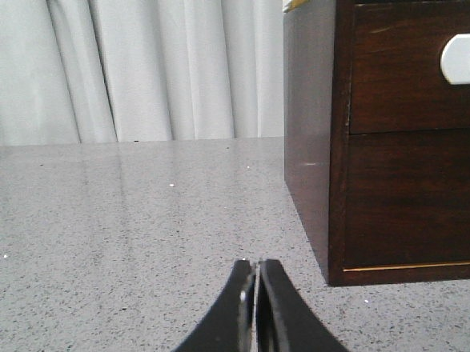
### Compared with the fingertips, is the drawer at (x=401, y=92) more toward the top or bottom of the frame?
top

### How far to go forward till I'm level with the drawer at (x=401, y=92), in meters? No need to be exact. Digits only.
0.16

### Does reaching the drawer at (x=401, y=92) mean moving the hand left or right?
right

